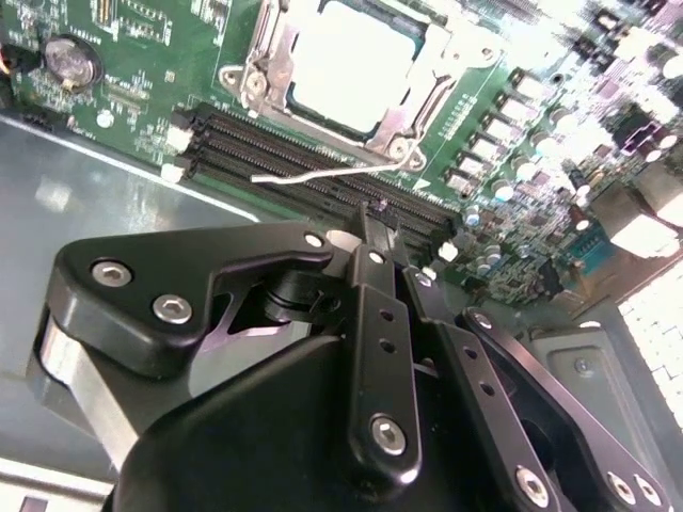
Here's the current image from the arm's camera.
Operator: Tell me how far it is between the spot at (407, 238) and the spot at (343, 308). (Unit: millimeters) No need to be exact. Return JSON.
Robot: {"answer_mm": 139}
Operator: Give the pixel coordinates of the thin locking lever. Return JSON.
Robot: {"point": [321, 175]}
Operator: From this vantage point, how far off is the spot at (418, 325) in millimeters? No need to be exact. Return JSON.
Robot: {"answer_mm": 105}
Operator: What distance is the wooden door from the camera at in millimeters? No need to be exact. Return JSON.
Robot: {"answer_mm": null}
